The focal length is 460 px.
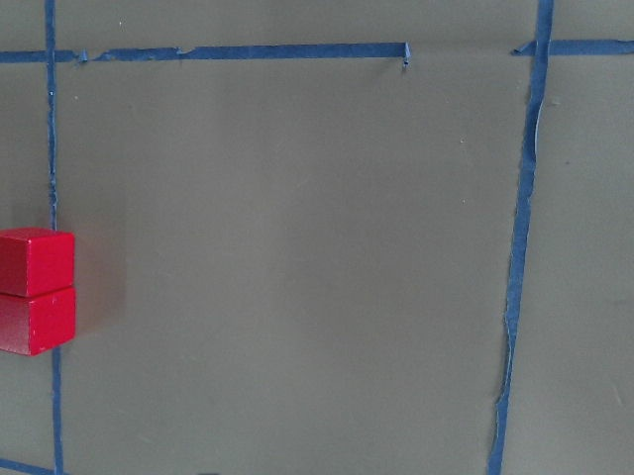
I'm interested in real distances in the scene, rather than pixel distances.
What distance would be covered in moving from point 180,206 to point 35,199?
0.487ft

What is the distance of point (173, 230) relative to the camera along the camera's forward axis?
0.39 m

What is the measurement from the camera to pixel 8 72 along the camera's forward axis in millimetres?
411

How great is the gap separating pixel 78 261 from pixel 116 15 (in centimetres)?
21.7

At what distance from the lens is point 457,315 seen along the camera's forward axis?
1.132 ft

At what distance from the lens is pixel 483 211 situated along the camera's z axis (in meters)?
0.33

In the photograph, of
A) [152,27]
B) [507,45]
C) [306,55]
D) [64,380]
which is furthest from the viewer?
[64,380]

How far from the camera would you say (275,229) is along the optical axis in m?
0.37

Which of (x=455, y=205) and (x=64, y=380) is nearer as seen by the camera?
(x=455, y=205)

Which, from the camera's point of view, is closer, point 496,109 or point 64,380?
point 496,109

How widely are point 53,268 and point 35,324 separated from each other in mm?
48

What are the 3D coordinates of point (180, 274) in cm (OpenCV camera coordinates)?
(-11.8, 3.3, 39.5)

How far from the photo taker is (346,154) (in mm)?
351

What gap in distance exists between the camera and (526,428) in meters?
0.34

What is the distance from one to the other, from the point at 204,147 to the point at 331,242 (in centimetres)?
13.1

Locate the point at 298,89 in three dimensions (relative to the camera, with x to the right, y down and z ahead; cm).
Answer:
(-1.5, -11.3, 35.3)

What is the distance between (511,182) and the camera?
0.33 metres

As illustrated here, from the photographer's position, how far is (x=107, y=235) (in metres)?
0.41

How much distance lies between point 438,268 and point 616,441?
0.18m

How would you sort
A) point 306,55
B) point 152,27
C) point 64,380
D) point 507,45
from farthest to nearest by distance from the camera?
point 64,380
point 152,27
point 306,55
point 507,45

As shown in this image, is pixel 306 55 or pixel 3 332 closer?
pixel 306 55

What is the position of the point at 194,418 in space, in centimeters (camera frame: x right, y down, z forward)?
(-11.0, 16.2, 40.8)

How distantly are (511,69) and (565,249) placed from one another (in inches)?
5.19
